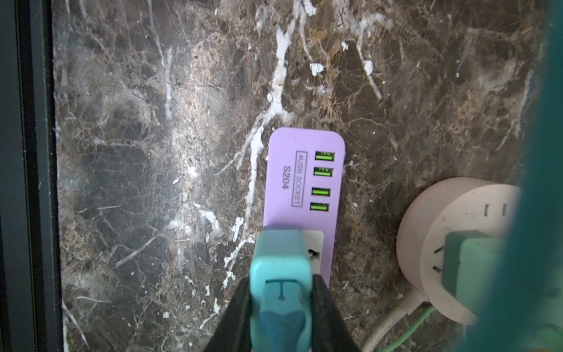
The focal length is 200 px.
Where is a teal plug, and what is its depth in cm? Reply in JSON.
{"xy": [280, 267], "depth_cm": 8.2}
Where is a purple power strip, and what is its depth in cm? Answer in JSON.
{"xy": [296, 144], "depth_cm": 12.3}
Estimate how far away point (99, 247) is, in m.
0.160
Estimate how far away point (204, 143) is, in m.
0.151
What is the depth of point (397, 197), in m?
0.162
